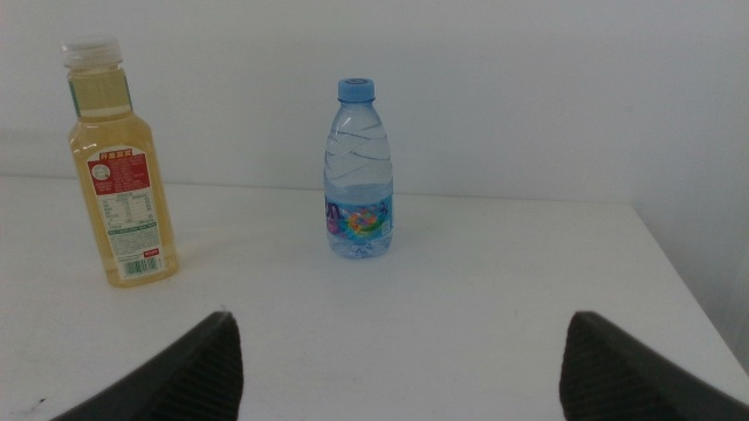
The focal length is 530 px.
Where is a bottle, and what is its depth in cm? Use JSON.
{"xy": [112, 150], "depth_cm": 40.9}
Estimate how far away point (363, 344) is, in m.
0.397
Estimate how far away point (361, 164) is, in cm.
46.1
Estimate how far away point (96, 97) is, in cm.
39.9
